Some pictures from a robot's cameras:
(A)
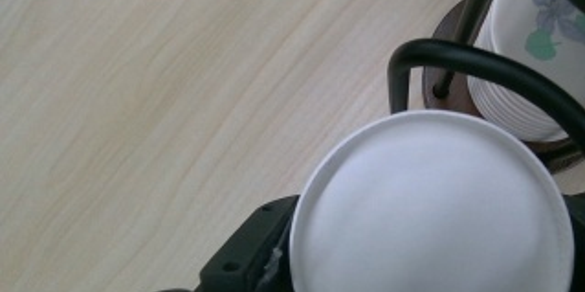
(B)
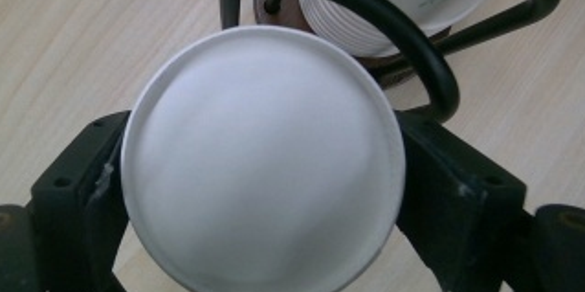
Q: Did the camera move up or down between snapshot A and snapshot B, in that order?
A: Down
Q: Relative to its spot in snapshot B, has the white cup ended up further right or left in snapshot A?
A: Right
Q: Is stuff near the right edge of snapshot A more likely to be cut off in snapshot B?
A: No
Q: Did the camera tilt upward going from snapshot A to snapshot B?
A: No
